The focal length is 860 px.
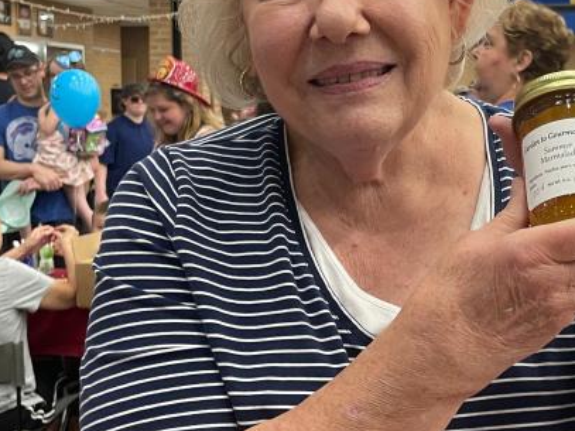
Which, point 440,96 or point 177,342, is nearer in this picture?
point 177,342

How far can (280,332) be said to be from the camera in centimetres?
80

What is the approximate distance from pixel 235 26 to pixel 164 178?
0.22 meters

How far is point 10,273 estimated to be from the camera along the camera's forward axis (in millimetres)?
3192

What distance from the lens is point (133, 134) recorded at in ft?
18.6

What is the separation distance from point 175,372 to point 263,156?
277 mm

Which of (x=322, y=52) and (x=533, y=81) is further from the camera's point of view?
(x=322, y=52)

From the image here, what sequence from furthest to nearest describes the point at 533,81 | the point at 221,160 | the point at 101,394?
the point at 221,160 > the point at 101,394 > the point at 533,81

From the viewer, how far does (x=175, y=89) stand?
14.4 ft

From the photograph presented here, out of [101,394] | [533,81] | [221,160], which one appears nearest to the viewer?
[533,81]

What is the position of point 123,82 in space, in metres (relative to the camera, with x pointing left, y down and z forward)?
(3.24, -2.69, 17.83)

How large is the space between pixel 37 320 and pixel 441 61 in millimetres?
2816

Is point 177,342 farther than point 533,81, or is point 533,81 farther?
point 177,342

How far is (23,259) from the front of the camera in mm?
3887

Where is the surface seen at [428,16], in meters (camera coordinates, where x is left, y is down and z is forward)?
(-0.14, -0.20, 0.86)

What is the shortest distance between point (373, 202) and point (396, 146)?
7cm

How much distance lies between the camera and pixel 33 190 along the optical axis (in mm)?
4616

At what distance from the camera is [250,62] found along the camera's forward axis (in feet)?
3.42

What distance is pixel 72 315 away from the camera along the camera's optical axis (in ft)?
11.1

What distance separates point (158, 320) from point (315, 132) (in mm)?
236

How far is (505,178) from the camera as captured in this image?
2.95 feet

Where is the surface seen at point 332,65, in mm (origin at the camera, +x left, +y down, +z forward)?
(-45, -146, 834)

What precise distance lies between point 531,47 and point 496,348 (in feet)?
8.14
